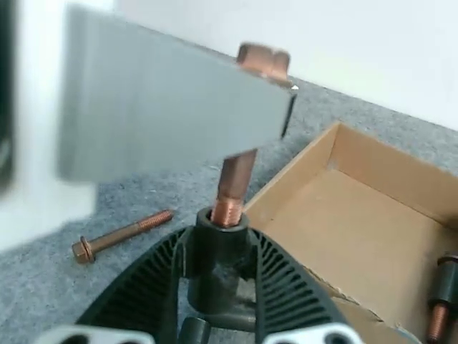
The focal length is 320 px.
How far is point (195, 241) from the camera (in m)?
0.113
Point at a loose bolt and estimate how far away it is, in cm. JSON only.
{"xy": [121, 236], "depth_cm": 24.1}
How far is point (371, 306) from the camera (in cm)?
22.9
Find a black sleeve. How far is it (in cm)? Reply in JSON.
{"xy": [217, 252], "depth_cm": 10.9}
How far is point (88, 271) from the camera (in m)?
0.228
